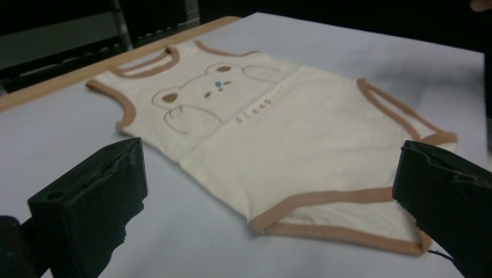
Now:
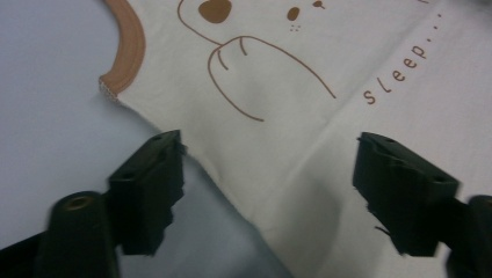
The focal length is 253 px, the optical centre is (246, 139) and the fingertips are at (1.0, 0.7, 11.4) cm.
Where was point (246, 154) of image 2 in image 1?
[178, 144]
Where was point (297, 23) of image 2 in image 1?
[209, 98]
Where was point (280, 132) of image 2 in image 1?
[194, 136]
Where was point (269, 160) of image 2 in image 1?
[188, 145]
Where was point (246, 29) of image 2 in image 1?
[183, 102]
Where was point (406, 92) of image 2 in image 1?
[257, 116]
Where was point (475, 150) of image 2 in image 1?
[286, 132]
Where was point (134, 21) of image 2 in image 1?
[130, 105]
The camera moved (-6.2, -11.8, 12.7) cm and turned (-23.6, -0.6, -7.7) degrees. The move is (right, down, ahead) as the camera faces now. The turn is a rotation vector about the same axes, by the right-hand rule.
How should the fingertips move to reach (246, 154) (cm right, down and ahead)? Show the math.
Same point in image 1: (178, 144)
Lens distortion: small
Corrected for the turn = (178, 144) rotated by (23.6, 0.6, 7.7) degrees = (182, 25)
Shift in y = 25 - 154 = -129 px
Pixels from centre = 25 - 139 = -114 px
Depth = (focal length × move down - pixels from centre × move ahead) / shift = (253 × (-11.8) - (-114) × 12.7) / (-129) = (-2985.4 - (-1447.8)) / (-129) = -1537.6 / (-129) = 11.9 cm
Right of the camera = (x - centre x) × depth / focal length = (246 - 246) × 11.9 / 253 = 0.0 cm
Down from the camera = (y - centre y) × depth / focal length = (154 - 139) × 11.9 / 253 = 0.7 cm
Offset = (right, down, depth) - fingertips = (0.0, 0.7, 11.9) - (1.0, 0.7, 11.4) = (-1.0, 0.0, 0.5) cm
Between the fingers? maybe
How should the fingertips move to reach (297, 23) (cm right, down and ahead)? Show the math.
Same point in image 1: (209, 98)
Lens distortion: small
Corrected for the turn = (209, 98) rotated by (23.6, 0.6, 7.7) degrees = (220, -29)
Shift in x = 220 - 297 = -77 px
Pixels from centre = 220 - 246 = -26 px
Depth = (focal length × move right - pixels from centre × move ahead) / shift = (253 × (-6.2) - (-26) × 12.7) / (-77) = (-1568.6 - (-330.2)) / (-77) = -1238.4 / (-77) = 16.1 cm
Right of the camera = (x - centre x) × depth / focal length = (297 - 246) × 16.1 / 253 = 3.2 cm
Down from the camera = (y - centre y) × depth / focal length = (23 - 139) × 16.1 / 253 = -7.4 cm
Offset = (right, down, depth) - fingertips = (3.2, -7.4, 16.1) - (1.0, 0.7, 11.4) = (2.2, -8.1, 4.7) cm
Between the fingers? no
